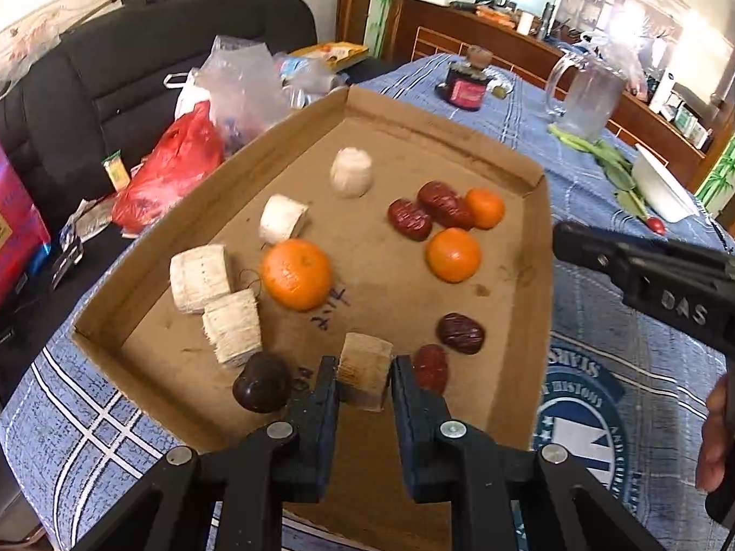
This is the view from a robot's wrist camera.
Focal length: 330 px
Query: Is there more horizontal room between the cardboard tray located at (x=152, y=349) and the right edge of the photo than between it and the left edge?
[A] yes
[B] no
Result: A
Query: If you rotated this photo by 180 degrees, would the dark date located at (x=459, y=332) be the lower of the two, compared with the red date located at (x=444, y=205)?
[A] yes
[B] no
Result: B
